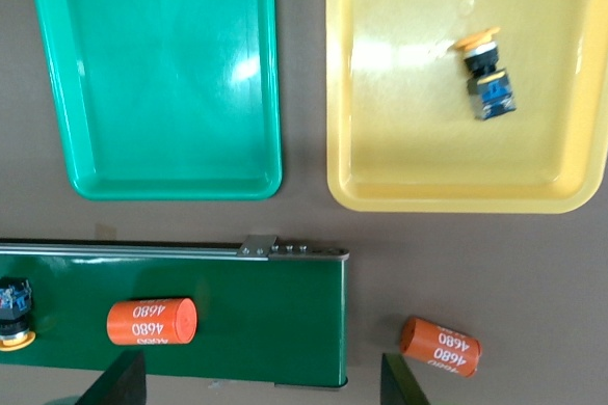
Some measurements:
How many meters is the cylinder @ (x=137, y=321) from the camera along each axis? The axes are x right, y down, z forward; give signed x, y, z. -0.166, 0.111, 0.425
